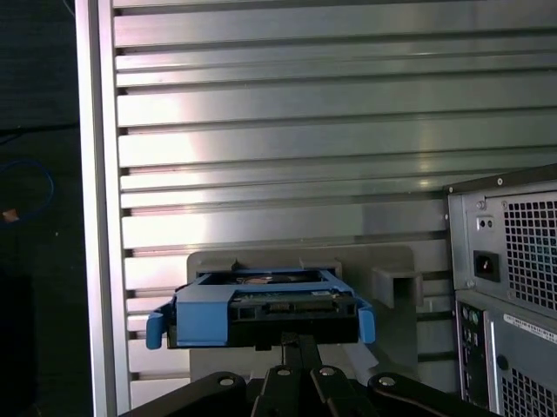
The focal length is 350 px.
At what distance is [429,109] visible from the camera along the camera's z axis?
339mm

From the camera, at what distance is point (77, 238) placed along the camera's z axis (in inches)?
45.12

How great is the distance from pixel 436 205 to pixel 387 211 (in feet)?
0.161

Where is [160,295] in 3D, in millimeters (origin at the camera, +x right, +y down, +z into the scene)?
(-115, 81, 332)

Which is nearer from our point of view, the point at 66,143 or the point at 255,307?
the point at 255,307

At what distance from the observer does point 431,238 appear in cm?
33.9

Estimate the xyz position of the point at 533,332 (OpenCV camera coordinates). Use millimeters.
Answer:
(170, 80, 227)

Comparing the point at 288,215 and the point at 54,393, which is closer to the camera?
the point at 288,215

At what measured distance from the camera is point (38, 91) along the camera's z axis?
116.4cm

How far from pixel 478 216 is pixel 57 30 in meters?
1.426

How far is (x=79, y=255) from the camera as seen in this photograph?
1.144 metres

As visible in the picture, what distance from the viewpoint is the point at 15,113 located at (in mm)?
1161

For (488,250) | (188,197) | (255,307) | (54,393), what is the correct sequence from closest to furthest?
1. (255,307)
2. (488,250)
3. (188,197)
4. (54,393)

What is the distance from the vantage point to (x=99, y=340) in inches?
12.95

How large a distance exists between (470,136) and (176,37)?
1.009 ft

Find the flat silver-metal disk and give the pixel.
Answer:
(268, 280)

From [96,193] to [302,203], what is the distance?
20.1cm

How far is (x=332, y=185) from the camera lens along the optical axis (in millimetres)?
336
